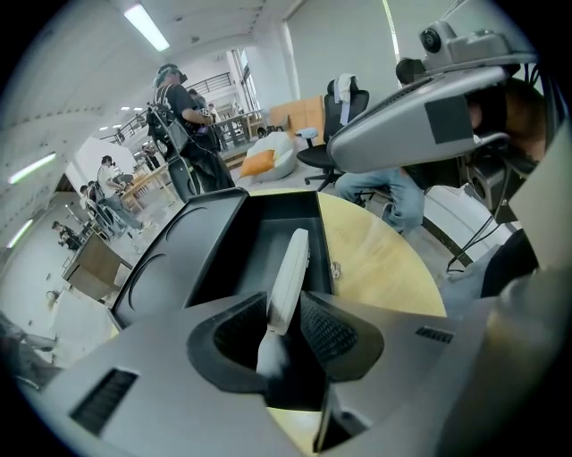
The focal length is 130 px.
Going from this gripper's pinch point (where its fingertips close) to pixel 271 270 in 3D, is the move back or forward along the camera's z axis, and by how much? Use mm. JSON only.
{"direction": "forward", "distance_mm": 82}

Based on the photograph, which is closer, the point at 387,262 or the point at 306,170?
the point at 387,262

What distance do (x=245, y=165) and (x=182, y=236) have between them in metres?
2.075

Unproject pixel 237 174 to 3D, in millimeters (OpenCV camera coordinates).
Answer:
(-951, -1068, 2523)

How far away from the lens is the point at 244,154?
3173 mm

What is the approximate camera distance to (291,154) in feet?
6.322

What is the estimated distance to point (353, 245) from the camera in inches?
8.14

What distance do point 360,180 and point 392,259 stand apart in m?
0.794

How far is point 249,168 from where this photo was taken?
1.927 m

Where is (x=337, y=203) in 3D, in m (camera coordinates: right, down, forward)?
(0.112, -0.051, 0.277)

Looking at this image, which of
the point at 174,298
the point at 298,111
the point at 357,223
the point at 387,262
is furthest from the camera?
the point at 298,111

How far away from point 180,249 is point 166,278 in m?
0.044

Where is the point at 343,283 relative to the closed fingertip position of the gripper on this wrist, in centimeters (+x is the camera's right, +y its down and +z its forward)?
(7.5, 2.5, 6.4)

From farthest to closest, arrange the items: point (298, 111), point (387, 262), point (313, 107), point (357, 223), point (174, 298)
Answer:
point (298, 111)
point (313, 107)
point (357, 223)
point (387, 262)
point (174, 298)

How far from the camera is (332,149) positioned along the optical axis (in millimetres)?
79

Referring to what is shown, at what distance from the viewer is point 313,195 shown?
8.52 inches

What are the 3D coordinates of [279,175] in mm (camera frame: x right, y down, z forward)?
(-87, -804, 1992)

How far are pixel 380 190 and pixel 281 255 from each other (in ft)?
3.064

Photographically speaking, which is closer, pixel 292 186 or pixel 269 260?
pixel 269 260

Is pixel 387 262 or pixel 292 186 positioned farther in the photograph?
pixel 292 186

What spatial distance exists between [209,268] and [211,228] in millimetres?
65

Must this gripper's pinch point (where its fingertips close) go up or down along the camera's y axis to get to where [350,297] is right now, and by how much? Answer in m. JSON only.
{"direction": "down", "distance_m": 0.040}

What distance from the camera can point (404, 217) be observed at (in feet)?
1.915

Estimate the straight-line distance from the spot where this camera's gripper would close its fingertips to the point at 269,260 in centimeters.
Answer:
9.9

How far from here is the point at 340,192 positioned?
93.1 centimetres

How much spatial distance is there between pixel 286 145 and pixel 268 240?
217.8cm

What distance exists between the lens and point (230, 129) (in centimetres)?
354.2
